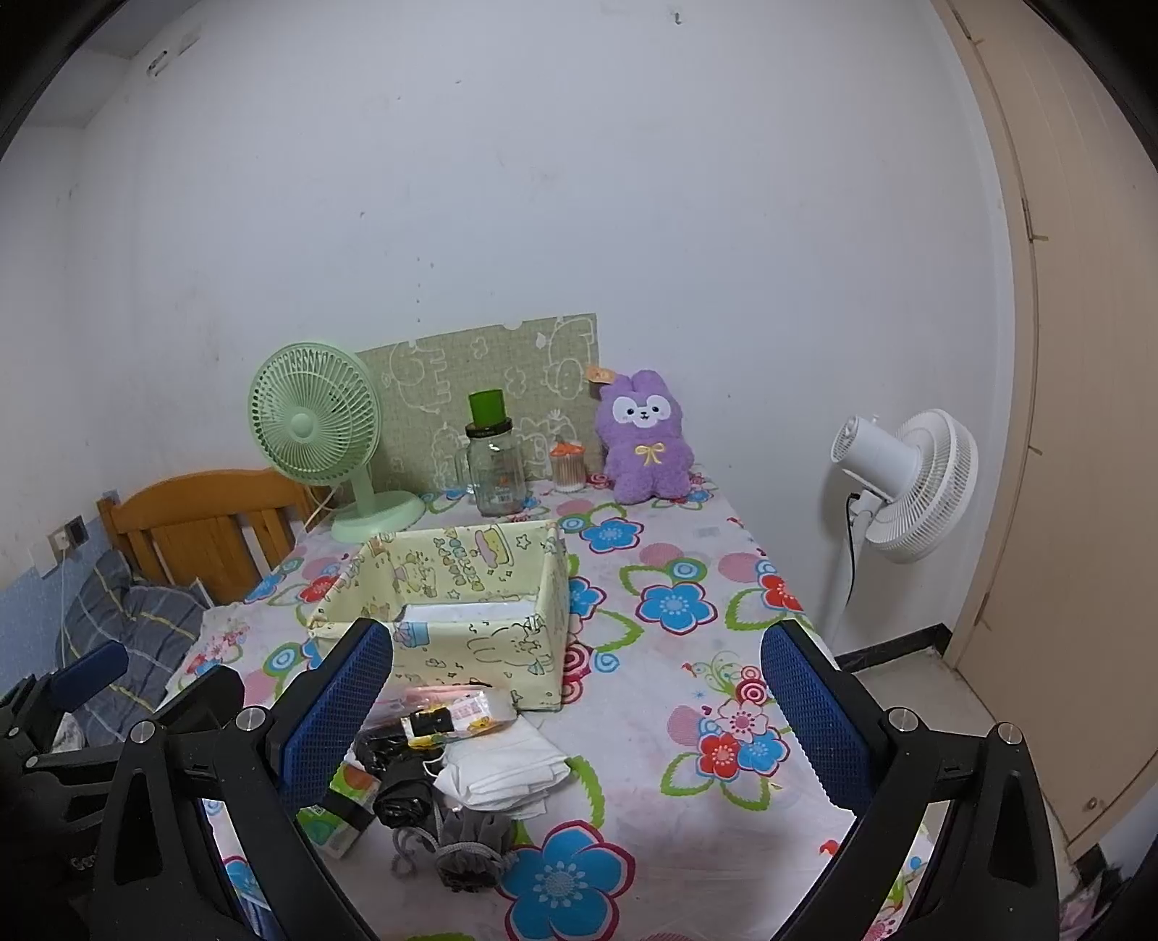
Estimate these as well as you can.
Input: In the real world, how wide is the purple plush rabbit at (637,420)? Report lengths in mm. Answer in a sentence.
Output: To fit around the purple plush rabbit at (637,420), the fingers should spread 119 millimeters.
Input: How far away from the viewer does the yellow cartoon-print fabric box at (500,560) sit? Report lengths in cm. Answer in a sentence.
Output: The yellow cartoon-print fabric box at (500,560) is at a depth of 43.3 centimeters.
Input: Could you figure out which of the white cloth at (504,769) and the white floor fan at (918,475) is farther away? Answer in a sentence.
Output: Of the white cloth at (504,769) and the white floor fan at (918,475), the camera is farther from the white floor fan.
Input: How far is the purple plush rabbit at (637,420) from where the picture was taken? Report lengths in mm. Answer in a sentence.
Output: Measured from the camera, the purple plush rabbit at (637,420) is 667 millimeters away.
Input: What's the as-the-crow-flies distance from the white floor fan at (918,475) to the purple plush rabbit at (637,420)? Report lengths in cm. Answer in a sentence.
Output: A straight line from the white floor fan at (918,475) to the purple plush rabbit at (637,420) would be 49.7 centimeters long.
